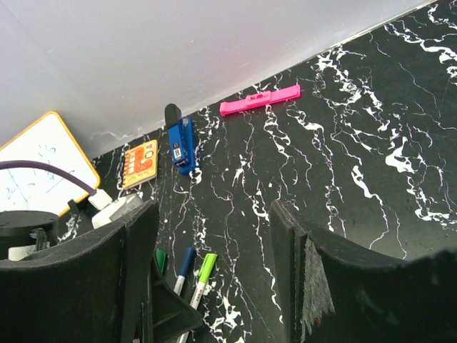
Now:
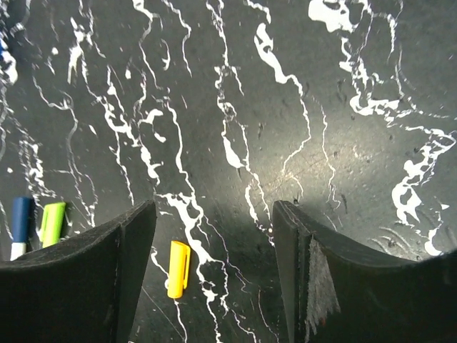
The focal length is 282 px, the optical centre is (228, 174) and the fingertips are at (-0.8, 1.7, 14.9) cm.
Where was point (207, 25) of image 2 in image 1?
[322, 163]
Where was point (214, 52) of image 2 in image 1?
[325, 178]
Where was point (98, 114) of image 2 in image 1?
[248, 205]
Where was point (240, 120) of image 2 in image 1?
[341, 216]
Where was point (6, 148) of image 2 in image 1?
[184, 219]
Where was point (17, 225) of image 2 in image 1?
[184, 265]
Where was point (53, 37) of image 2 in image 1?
[227, 162]
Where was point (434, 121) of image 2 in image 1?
out of view
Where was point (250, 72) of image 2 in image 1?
[348, 190]
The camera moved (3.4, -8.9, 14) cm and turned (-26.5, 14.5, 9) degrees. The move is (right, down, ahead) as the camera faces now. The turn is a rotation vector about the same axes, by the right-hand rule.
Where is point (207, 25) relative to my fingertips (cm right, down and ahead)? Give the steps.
Same point in image 1: (322, 163)
Lens distortion: small
Corrected for the turn = (322, 163) rotated by (26.5, -14.5, -9) degrees = (240, 13)
Shift in x = 240 − 207 = 33 px
Pixels from centre = 240 − 228 = 12 px
Depth = (focal length × move right − pixels from centre × move ahead) / shift = (282 × 3.4 − 12 × 14) / 33 = (958.8 − 168) / 33 = 790.8 / 33 = 24.0 cm
Right of the camera ≈ -1.9 cm
Down from the camera ≈ -12.8 cm
Offset = (right, down, depth) − fingertips = (-1.9, -12.8, 24.0) − (-0.8, 1.7, 14.9) = (-1.1, -14.5, 9.1) cm
If I closed now, would that point be between the fingertips? no
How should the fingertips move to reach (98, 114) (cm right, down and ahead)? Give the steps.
Same point in image 1: (248, 205)
Lens distortion: small
Corrected for the turn = (248, 205) rotated by (26.5, -14.5, -9) degrees = (168, 72)
Shift in x = 168 − 98 = 70 px
Pixels from centre = 168 − 228 = -60 px
Depth = (focal length × move right − pixels from centre × move ahead) / shift = (282 × 3.4 − (-60) × 14) / 70 = (958.8 − (-840)) / 70 = 1798.8 / 70 = 25.7 cm
Right of the camera ≈ -12.0 cm
Down from the camera ≈ -5.5 cm
Offset = (right, down, depth) − fingertips = (-12.0, -5.5, 25.7) − (-0.8, 1.7, 14.9) = (-11.2, -7.2, 10.8) cm
If I closed now, would that point be between the fingertips? no
